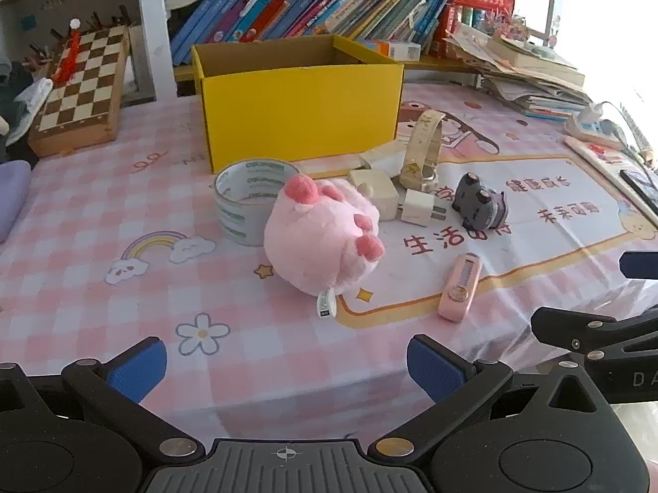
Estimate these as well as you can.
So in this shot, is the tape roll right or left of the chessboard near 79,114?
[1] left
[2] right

[2] right

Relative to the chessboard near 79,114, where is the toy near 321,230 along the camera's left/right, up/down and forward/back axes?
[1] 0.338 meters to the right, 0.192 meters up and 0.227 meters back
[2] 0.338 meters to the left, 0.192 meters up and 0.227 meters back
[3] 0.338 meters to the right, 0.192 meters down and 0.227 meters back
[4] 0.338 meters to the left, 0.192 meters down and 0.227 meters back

[3] 0.338 meters to the right, 0.192 meters down and 0.227 meters back

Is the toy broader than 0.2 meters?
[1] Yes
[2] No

[2] No

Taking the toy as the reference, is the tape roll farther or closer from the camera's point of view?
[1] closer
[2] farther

[2] farther

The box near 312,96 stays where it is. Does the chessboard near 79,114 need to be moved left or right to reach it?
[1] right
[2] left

[1] right

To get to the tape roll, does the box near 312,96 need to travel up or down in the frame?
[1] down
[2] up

[1] down

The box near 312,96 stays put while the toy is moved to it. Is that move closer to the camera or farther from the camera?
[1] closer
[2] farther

[2] farther

